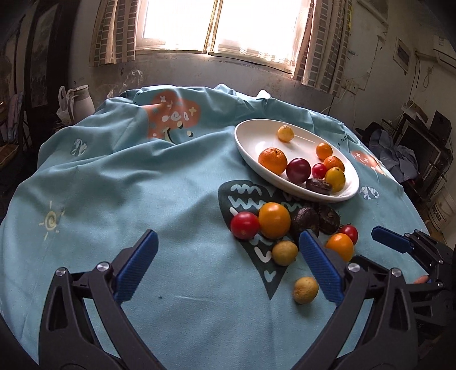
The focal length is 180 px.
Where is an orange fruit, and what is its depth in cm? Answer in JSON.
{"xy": [271, 158], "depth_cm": 24.6}
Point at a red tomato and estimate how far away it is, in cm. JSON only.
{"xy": [244, 225], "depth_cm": 17.0}
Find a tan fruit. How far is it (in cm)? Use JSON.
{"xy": [306, 287], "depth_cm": 12.8}
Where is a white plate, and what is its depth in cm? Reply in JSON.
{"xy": [254, 135], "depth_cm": 34.6}
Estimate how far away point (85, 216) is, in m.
0.148
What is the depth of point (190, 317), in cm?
10.9
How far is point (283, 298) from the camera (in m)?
0.133
